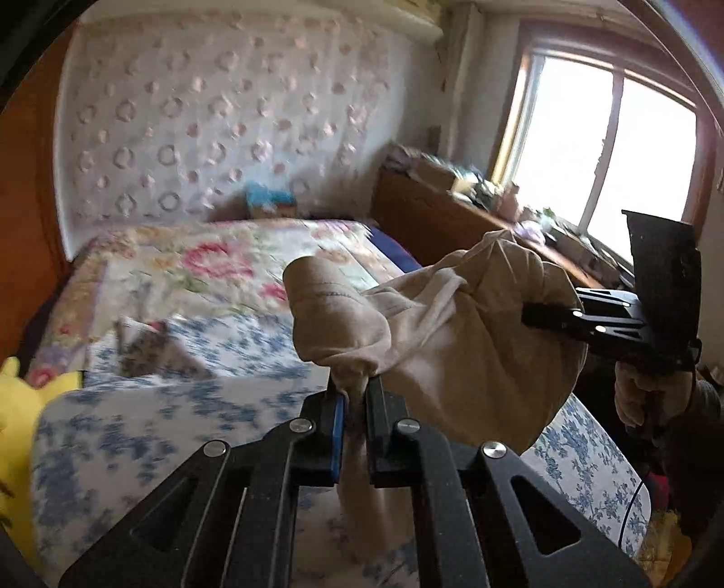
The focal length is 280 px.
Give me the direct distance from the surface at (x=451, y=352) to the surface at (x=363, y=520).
0.102 meters

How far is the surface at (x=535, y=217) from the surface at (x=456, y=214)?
0.508 meters

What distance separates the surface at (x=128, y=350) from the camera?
0.497 meters

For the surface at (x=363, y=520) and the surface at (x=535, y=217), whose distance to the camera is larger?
The surface at (x=535, y=217)

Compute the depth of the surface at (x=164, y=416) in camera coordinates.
0.192 meters

